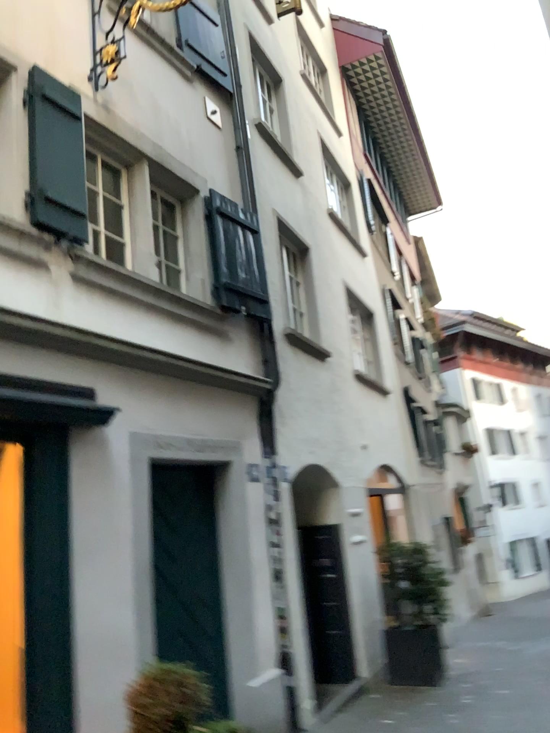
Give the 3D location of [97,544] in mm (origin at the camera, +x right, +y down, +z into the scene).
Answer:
(-1063, 1118, 3711)

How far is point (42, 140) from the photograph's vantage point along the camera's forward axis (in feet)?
13.0

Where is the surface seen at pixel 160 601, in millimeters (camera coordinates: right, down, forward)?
(-739, 1583, 4016)

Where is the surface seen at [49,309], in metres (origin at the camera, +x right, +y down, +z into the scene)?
(-1.37, -0.30, 3.74)

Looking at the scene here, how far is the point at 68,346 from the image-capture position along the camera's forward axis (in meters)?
3.83

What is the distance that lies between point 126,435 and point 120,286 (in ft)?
3.52

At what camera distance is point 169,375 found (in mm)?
4676

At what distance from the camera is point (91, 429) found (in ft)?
12.6

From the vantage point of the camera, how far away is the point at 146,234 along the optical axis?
4996 mm

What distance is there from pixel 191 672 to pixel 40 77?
381cm

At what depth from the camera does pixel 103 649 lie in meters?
3.60

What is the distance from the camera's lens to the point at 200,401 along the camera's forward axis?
16.3 ft

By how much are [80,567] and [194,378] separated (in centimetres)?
179

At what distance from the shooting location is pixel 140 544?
4062mm

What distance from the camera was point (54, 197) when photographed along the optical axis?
12.8 feet
